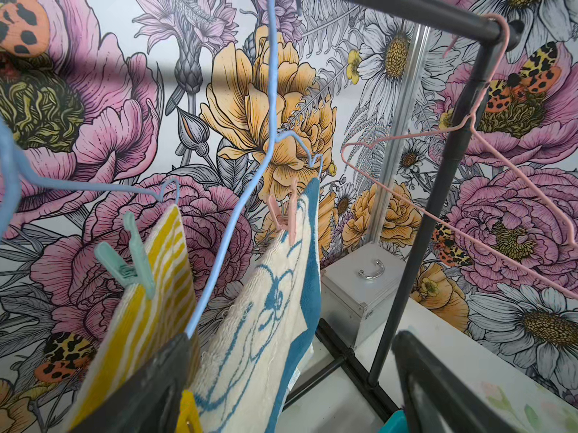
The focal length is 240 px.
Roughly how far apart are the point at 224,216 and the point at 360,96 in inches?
17.52

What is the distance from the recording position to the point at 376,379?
1.847 feet

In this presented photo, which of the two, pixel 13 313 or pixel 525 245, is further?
pixel 525 245

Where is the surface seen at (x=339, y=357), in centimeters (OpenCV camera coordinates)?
(13.1, 34.2, 64.0)

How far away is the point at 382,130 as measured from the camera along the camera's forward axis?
73.9cm

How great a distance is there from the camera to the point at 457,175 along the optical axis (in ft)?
2.26

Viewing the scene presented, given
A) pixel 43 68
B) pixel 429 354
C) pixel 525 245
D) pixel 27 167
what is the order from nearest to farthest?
pixel 429 354 → pixel 43 68 → pixel 27 167 → pixel 525 245

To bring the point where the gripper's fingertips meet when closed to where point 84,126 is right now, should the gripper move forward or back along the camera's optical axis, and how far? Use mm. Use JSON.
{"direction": "forward", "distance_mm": 204}

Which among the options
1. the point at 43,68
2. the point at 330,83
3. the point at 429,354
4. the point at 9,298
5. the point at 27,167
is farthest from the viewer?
the point at 330,83

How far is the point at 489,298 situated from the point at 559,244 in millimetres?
226

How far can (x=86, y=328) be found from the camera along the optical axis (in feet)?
1.30

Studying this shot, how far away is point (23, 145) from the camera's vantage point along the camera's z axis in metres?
0.27

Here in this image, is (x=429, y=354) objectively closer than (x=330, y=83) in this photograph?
Yes

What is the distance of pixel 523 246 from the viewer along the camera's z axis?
618mm

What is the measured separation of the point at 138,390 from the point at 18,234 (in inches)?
14.40

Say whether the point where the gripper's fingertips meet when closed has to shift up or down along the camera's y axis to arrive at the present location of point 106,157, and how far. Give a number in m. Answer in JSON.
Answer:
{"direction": "up", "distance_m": 0.122}

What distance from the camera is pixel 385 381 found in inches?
24.29

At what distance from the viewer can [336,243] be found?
0.82 metres

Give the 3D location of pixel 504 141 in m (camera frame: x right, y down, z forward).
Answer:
(0.539, -0.176, 0.588)

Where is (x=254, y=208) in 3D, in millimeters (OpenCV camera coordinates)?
(-74, -18, 524)

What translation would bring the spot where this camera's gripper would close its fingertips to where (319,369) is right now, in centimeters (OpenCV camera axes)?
(7.6, 32.1, 53.8)

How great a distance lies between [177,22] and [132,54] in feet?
0.24

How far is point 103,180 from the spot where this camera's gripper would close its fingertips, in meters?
0.36

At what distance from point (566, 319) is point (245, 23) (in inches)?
37.24

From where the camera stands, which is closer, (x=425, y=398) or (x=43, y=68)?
(x=425, y=398)

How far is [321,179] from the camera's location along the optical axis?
638 mm

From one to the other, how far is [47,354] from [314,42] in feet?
2.17
